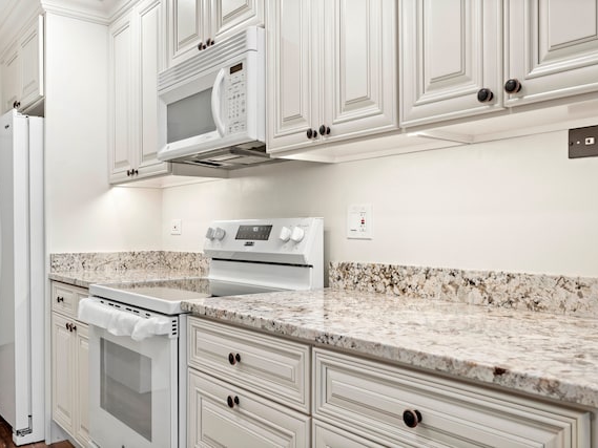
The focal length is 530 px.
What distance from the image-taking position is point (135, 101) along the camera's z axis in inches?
109

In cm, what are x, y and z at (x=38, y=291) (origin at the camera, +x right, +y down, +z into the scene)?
(-138, 36, 281)

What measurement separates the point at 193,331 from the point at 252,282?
1.91ft

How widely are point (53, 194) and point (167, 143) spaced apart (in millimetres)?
889

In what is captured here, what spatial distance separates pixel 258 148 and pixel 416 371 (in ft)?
4.09

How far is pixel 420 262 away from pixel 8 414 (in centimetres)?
242

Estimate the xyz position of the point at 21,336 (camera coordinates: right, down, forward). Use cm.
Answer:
(-145, 59, 277)

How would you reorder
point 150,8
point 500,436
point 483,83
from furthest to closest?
point 150,8
point 483,83
point 500,436

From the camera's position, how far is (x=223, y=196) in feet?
8.94

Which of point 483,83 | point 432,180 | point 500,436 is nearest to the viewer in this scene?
point 500,436

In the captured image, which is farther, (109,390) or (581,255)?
(109,390)

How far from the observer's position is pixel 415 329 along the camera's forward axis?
1162mm

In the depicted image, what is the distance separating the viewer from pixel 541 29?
3.67 feet

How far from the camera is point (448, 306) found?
59.5 inches

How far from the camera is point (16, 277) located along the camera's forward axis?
9.00ft

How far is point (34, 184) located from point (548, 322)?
2.55 m

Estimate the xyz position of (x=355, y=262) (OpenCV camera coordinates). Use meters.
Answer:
(0.21, 0.14, 1.96)

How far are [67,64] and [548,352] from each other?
283 cm

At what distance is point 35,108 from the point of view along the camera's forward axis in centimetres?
312

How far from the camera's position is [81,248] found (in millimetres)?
2932

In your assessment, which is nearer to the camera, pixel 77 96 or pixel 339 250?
pixel 339 250

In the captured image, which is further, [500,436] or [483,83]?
[483,83]

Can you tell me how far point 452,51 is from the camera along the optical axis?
1.29m
